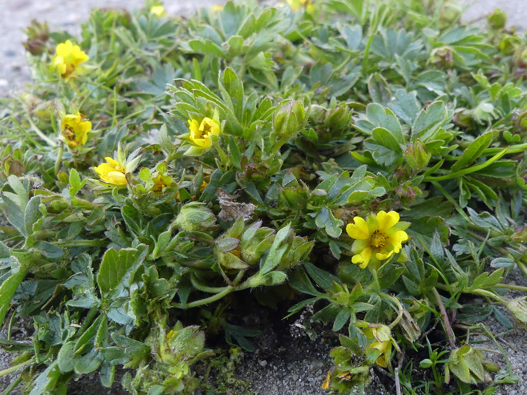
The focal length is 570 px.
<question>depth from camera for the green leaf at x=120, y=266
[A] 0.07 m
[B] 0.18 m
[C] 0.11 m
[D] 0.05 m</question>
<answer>[C] 0.11 m</answer>
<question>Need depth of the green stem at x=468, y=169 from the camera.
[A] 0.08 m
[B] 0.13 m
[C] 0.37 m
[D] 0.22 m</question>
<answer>[B] 0.13 m</answer>
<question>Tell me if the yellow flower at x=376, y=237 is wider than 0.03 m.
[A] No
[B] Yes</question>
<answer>[A] No</answer>
